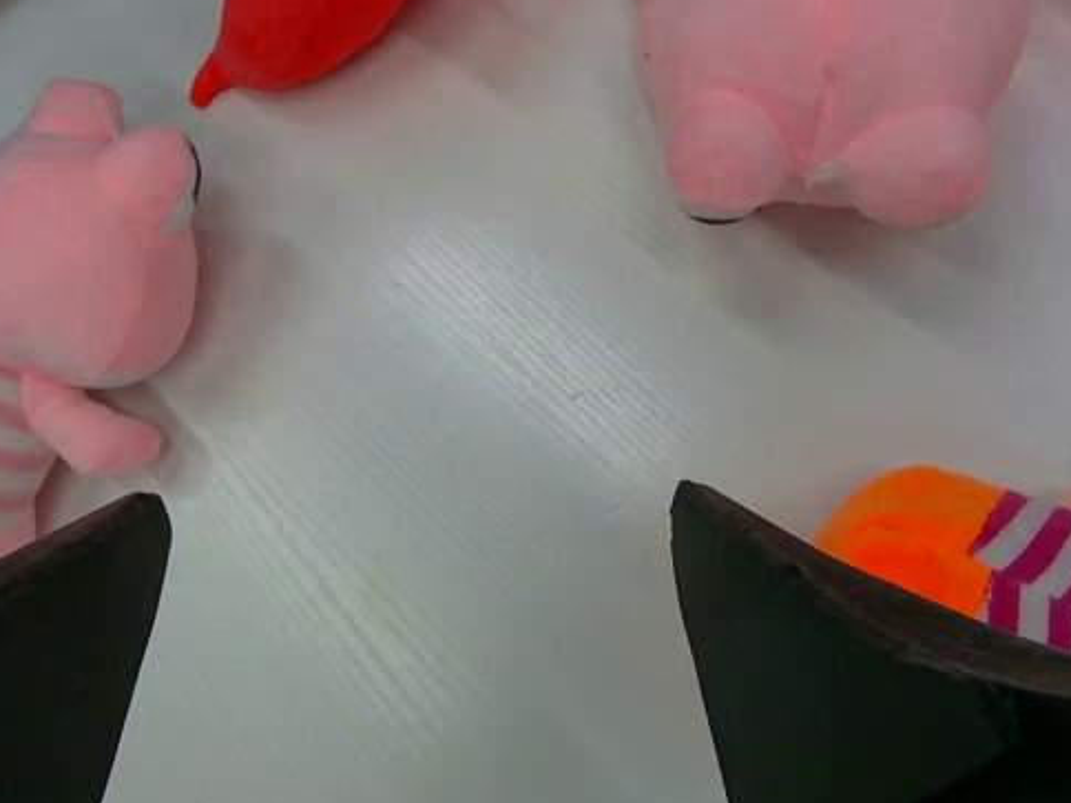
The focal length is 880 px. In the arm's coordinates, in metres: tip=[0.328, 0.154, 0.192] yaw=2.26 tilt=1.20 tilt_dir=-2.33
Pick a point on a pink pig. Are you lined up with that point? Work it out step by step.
Pink pig: pixel (833, 25)
Spot straight below the gripper: (582, 591)
Gap right in the picture ≈ 0.092 m
Gap up in the picture ≈ 0.139 m
Picture right, in the arm's axes = (cos(yaw), sin(yaw)) = (cos(2.26), sin(2.26)) = (-0.636, 0.772)
Picture up, in the arm's axes = (-sin(yaw), cos(yaw)) = (-0.772, -0.636)
Move = gap right × picture right + gap up × picture up = 0.092 × (-0.636, 0.772) + 0.139 × (-0.772, -0.636) = (-0.166, -0.017) m
Goal = tip + move = (0.328, 0.154) + (-0.166, -0.017) = (0.162, 0.137) m
Length of the move = √((-0.166)² + (-0.017)²) = 0.167 m
Lined up (within 0.02 m)? 0.167 ≥ 0.02, so no
